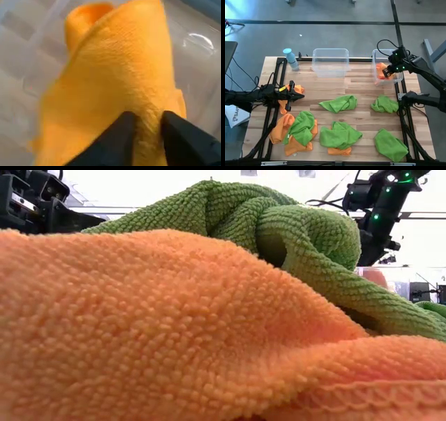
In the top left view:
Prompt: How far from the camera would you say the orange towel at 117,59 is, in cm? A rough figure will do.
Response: The depth of the orange towel at 117,59 is 11 centimetres.

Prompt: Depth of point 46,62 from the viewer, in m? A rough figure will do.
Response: The estimated depth of point 46,62 from the camera is 0.27 metres.

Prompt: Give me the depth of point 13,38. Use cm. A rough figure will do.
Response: The depth of point 13,38 is 28 centimetres.

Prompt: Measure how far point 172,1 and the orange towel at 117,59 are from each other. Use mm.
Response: Straight-line distance, point 172,1 to the orange towel at 117,59: 198 millimetres.

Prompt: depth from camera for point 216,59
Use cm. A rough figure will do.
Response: The camera is separated from point 216,59 by 26 centimetres.

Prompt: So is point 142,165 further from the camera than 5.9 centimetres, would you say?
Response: Yep

